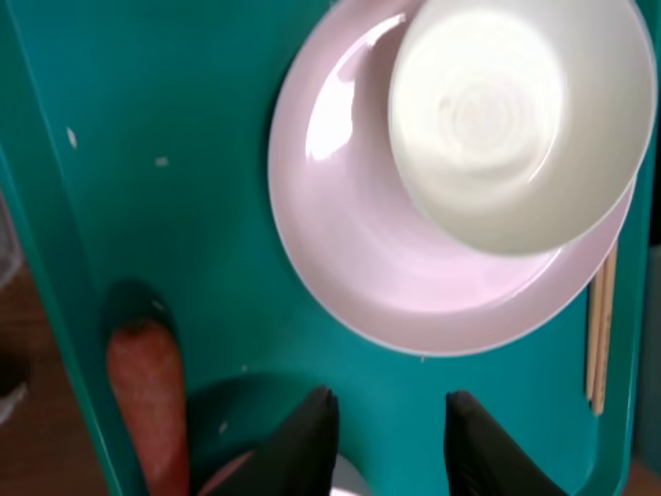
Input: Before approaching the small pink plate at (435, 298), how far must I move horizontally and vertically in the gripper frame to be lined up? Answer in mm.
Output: right: 24, down: 58
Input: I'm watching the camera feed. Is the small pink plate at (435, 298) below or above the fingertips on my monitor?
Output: above
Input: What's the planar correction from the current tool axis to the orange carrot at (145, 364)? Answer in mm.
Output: left: 105, down: 56
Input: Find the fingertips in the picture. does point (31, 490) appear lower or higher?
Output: lower
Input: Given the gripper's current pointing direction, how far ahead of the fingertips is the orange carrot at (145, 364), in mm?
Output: 78
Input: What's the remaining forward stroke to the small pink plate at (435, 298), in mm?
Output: 134
